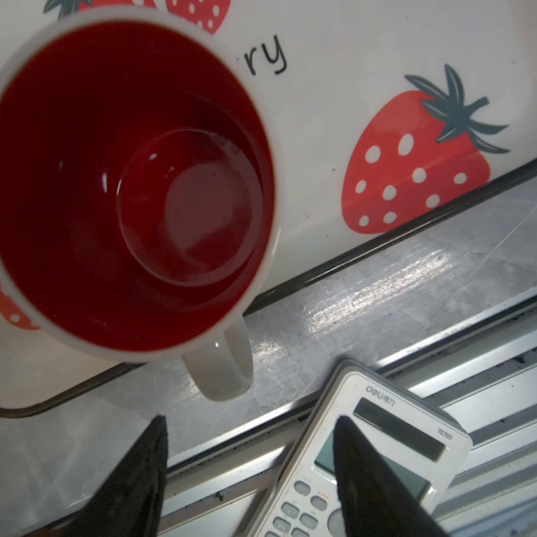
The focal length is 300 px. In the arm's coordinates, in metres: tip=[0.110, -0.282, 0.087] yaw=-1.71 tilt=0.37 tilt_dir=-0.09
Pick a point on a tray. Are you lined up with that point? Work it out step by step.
Tray: at (344, 46)
Going straight down, the gripper lands at: (251, 345)
Offset right in the image ≈ 0.046 m
Offset up in the image ≈ 0.145 m
Image right, in the arm's axes = (cos(yaw), sin(yaw)) = (cos(-1.71), sin(-1.71)) = (-0.139, -0.990)
Image up, in the arm's axes = (-sin(yaw), cos(yaw)) = (0.990, -0.139)
Move = offset right × image right + offset up × image up = 0.046 × (-0.139, -0.990) + 0.145 × (0.990, -0.139) = (0.137, -0.066) m
New position = tip + move = (0.110, -0.282) + (0.137, -0.066) = (0.247, -0.348) m
Length of the move = √(0.137² + (-0.066)²) = 0.152 m
Lined up (within 0.02 m)? 0.152 ≥ 0.02, so no
